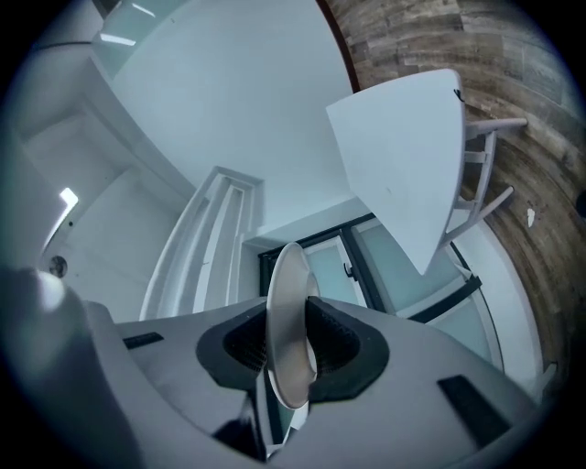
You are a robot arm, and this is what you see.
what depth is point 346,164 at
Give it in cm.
80.9 centimetres.
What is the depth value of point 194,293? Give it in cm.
79.8 centimetres.
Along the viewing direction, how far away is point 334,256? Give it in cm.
118.0 centimetres.
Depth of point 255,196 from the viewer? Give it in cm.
168.0 centimetres.
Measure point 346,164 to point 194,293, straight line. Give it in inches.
53.1 inches.
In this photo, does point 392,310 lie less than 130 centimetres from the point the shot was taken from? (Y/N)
Y.
